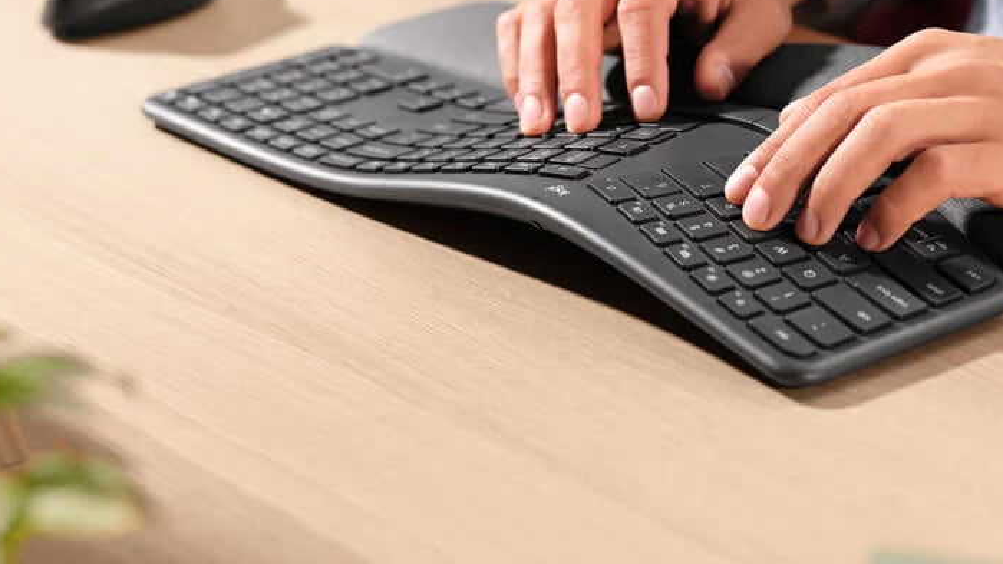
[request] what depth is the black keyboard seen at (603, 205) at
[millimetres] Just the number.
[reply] 977
